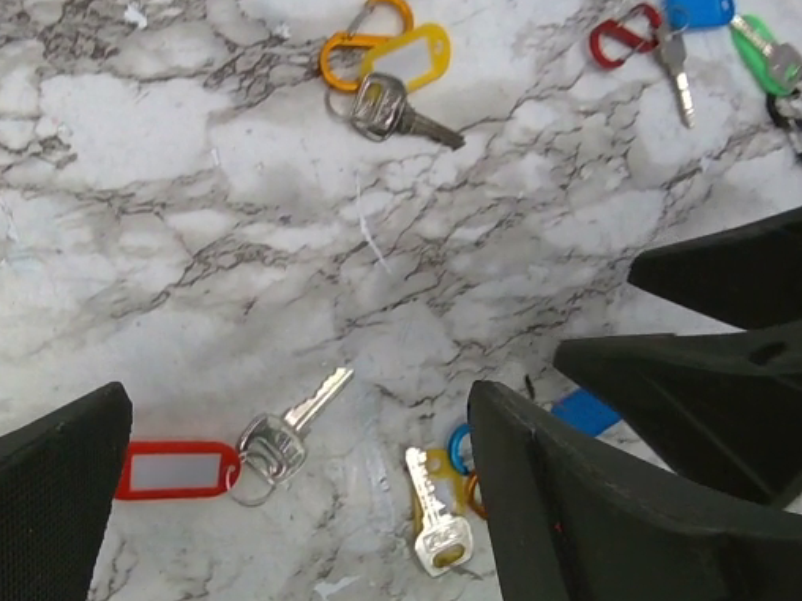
Query: Rotate the picture so its right edge becomes the top. Is the red carabiner at (613, 27) now below or above the red-tagged key at (174, 469)?
Result: Above
Query: If the red carabiner at (613, 27) were slid straight up to the top edge of the photo, would it still be in the right half?
Result: Yes
Query: Interpolating halfway from the red-tagged key at (174, 469) toward the yellow-tagged key at (415, 57), is the new point to the right or left of where you started?
Result: Right
